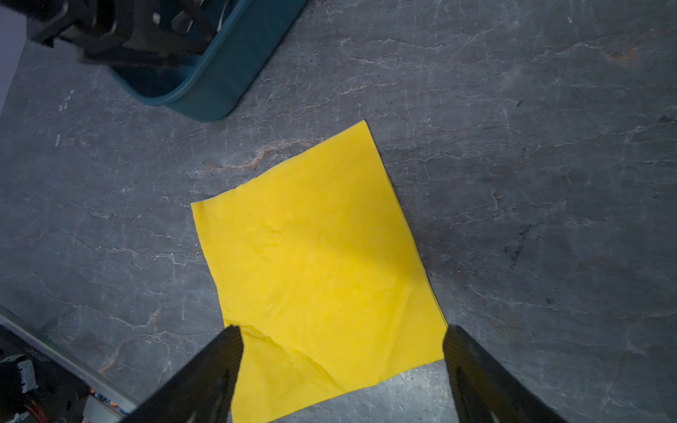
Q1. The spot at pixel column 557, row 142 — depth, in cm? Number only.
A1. 18.5

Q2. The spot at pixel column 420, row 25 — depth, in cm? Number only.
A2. 22.5

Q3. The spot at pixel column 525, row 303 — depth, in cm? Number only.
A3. 17.8

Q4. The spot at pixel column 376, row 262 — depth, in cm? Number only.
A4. 20.4

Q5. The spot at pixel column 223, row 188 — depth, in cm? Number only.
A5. 25.7

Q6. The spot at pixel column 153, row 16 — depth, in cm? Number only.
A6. 17.3

